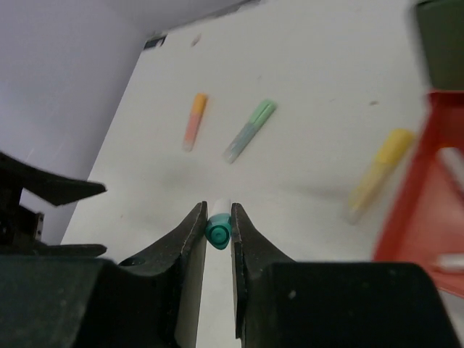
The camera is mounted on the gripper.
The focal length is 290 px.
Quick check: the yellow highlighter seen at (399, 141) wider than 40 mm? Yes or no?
No.
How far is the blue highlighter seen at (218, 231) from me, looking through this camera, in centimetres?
Approx. 12.2 cm.
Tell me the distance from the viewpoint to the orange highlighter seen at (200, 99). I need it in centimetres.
Approx. 55.1 cm.
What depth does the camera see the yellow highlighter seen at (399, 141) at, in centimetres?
Approx. 30.1 cm.
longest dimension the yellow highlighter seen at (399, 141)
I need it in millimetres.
Approx. 115 mm.
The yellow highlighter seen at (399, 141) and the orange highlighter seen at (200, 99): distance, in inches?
Approx. 14.4 in.
